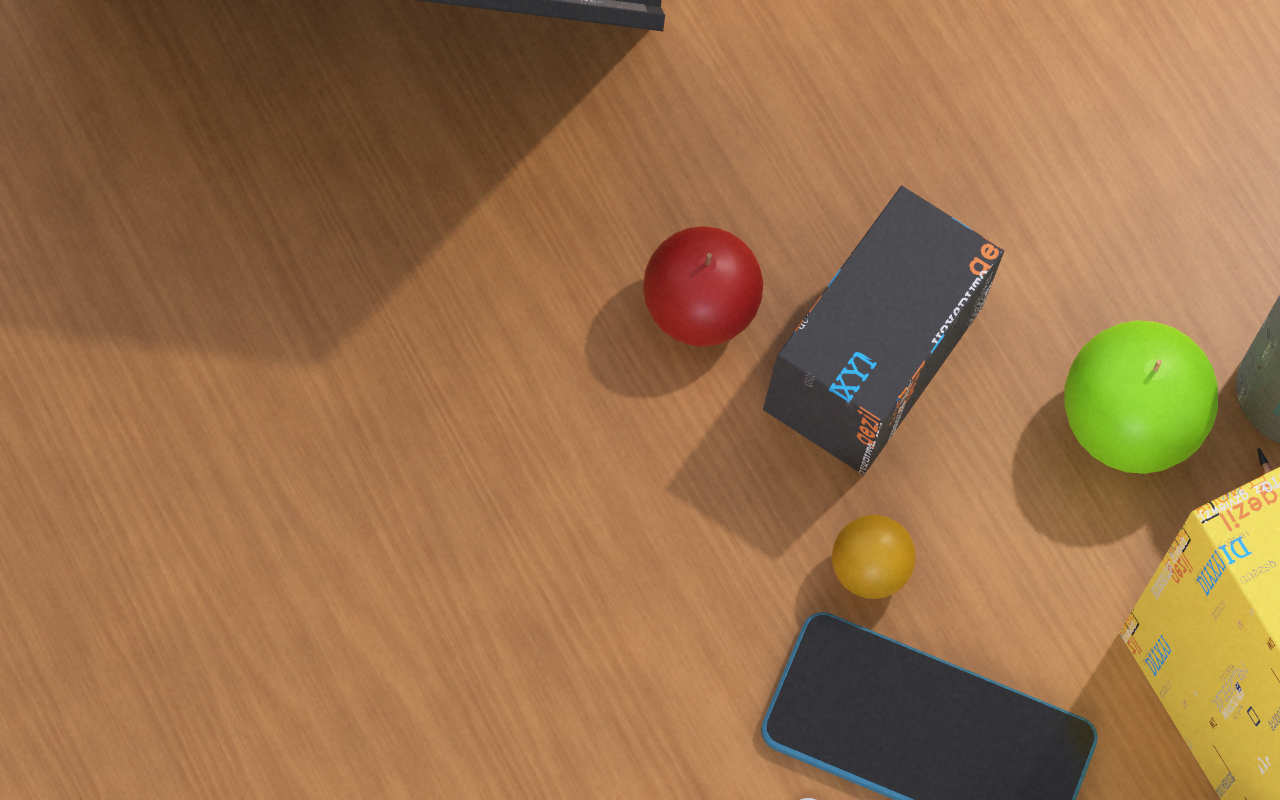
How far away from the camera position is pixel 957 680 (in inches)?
70.60

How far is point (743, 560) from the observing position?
71.61 inches

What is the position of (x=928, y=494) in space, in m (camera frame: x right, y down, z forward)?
(0.151, 0.049, 1.840)

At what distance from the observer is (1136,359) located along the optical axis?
5.899ft

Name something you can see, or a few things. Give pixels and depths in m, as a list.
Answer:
- box (882, 329): 1.792 m

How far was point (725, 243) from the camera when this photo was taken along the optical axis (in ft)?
5.994

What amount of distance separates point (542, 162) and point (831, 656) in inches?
12.46

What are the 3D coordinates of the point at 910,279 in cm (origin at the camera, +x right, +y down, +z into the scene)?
(13.8, -6.2, 180.4)

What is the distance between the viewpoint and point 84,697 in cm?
176.8

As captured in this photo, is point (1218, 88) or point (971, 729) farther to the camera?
point (1218, 88)

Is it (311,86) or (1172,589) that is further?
(311,86)

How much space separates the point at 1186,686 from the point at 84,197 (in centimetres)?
63.1

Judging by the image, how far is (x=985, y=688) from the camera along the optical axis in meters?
1.792

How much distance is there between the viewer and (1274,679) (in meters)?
1.649

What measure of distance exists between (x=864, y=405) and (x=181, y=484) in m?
0.354

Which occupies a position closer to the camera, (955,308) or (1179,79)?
(955,308)

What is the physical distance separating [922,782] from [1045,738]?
68 millimetres

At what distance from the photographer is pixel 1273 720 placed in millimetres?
1673
